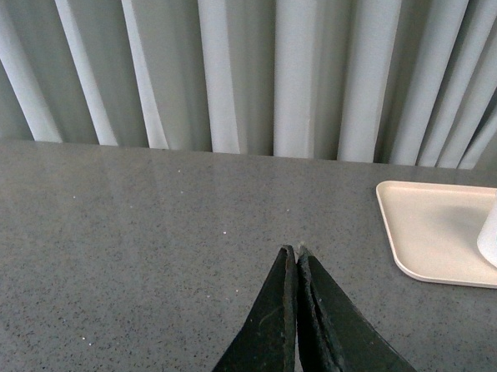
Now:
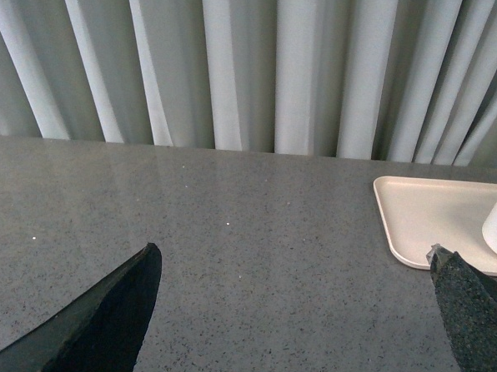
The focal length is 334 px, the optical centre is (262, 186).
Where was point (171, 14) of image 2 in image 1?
[165, 13]
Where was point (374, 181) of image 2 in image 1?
[377, 185]
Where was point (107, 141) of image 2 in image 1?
[101, 143]
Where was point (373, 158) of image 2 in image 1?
[375, 161]
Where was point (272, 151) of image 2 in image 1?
[271, 154]
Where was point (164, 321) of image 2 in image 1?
[156, 341]
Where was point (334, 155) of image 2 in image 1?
[335, 157]
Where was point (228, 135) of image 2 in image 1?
[226, 137]
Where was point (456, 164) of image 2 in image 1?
[461, 167]
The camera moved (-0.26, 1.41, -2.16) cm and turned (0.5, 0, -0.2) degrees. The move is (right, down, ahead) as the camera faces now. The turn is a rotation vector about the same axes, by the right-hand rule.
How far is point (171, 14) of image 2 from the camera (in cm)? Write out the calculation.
In image 1: (165, 13)
Lens distortion: small
Corrected for the turn = (165, 13) rotated by (-0.5, 0, 0.2) degrees = (166, 16)
Disparity in x = 166 - 171 = -5 px, too small to triangulate
Depth ≈ 58.3 cm
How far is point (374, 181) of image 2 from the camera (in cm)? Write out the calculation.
In image 1: (377, 185)
Lens distortion: small
Corrected for the turn = (377, 185) rotated by (-0.5, 0, 0.2) degrees = (377, 188)
Disparity in y = 188 - 181 = 7 px, too small to triangulate
Depth ≈ 59.7 cm
